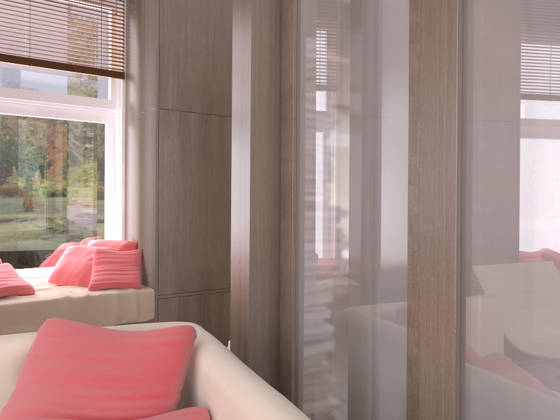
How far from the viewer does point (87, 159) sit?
4.17 m

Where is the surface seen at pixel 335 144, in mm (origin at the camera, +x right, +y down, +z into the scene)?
(153, -180, 1456)

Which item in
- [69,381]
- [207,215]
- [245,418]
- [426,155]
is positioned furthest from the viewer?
[207,215]

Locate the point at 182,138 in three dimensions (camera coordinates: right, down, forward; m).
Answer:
(-0.70, -0.52, 3.86)

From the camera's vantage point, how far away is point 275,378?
1.79 meters

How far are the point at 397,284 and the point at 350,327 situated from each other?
0.25 m

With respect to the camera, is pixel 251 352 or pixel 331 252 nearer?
pixel 331 252

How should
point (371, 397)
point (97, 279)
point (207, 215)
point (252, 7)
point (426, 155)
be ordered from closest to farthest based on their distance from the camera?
1. point (426, 155)
2. point (371, 397)
3. point (252, 7)
4. point (97, 279)
5. point (207, 215)

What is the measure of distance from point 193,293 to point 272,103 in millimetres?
2442

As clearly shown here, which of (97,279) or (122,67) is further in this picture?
(122,67)

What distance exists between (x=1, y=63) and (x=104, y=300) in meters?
1.82

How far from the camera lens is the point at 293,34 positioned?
1.69 metres

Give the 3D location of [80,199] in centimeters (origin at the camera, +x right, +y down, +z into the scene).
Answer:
(-155, -8, 415)

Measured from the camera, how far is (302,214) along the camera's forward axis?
1654 mm

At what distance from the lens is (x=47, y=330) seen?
1530 mm

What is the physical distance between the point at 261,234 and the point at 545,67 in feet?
3.67

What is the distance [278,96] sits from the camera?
1.77 meters

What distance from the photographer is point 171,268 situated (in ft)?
12.5

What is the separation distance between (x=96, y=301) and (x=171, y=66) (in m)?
1.70

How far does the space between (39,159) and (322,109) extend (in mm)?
3096

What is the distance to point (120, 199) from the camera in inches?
167

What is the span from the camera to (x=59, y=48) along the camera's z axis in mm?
3897

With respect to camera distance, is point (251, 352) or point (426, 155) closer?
point (426, 155)
